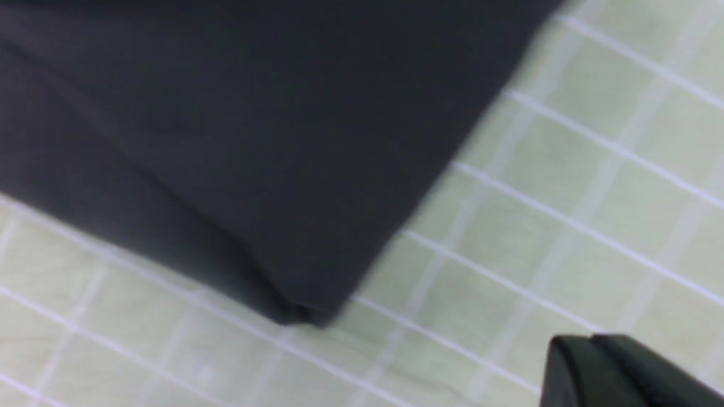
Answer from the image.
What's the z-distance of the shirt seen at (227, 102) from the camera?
30.0 cm
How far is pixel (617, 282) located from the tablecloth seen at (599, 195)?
4.4 cm
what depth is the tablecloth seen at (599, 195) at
31.3 cm
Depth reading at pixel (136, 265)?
31.8 cm
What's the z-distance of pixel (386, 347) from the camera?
32.1 cm
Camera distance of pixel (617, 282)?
31.8 cm
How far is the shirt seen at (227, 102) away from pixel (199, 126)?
1.7 cm
